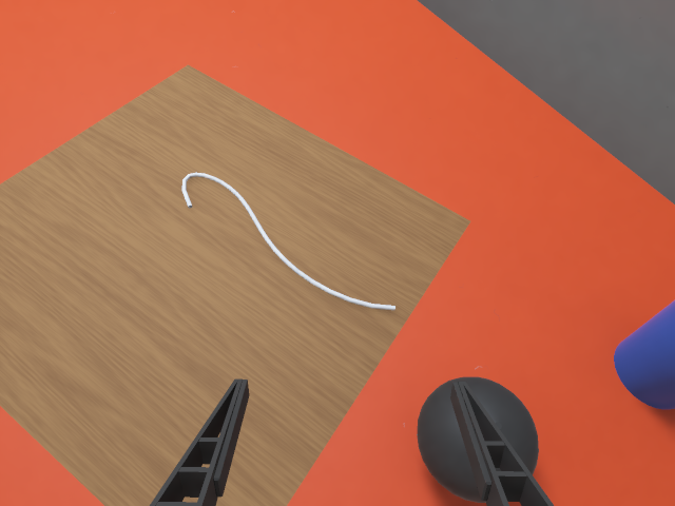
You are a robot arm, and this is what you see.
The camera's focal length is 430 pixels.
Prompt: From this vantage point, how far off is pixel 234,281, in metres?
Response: 0.323 metres

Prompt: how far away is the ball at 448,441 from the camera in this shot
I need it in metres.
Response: 0.223 metres

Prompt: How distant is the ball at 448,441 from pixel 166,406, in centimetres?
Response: 17.5 centimetres

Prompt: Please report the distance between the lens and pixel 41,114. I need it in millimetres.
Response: 399 millimetres

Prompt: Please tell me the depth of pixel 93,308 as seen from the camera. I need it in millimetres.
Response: 303 millimetres

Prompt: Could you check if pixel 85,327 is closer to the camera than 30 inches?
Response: yes

